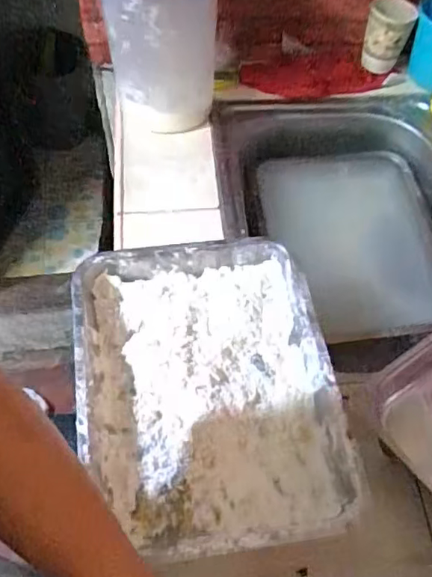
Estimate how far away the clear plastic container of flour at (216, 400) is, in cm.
58.5
